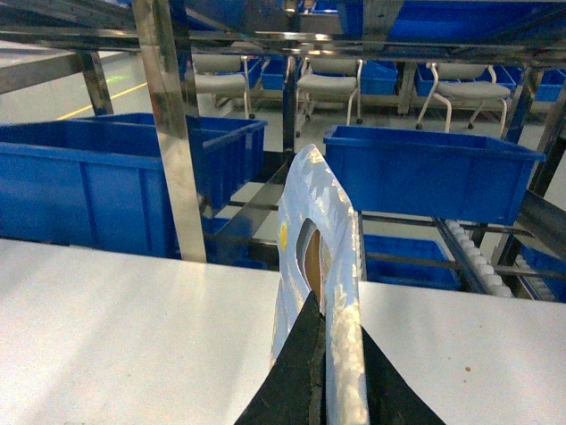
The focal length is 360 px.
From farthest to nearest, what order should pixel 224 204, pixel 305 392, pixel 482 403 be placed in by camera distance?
1. pixel 224 204
2. pixel 482 403
3. pixel 305 392

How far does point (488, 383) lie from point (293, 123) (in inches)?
35.09

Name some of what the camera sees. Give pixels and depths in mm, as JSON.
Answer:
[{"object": "white table", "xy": [106, 311], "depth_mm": 421}, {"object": "bag", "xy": [306, 189], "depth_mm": 122}]

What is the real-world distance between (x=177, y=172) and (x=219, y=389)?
9.45 inches

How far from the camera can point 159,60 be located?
1.186 feet

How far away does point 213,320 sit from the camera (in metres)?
0.406

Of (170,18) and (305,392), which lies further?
(170,18)

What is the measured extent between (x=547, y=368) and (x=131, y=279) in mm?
473

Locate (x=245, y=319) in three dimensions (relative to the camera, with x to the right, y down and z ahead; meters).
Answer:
(-0.042, 0.121, 0.406)

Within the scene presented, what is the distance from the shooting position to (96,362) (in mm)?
361

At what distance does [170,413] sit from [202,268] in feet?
0.632

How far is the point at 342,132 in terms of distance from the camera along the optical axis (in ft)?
3.389

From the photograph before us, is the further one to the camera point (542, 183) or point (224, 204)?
point (542, 183)

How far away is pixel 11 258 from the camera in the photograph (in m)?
0.502

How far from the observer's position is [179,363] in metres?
0.358

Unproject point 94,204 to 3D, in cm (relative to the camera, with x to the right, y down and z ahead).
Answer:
(-29.5, -1.3, 56.9)

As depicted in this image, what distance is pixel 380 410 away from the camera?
0.202 ft

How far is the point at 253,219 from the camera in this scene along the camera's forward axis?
779 mm
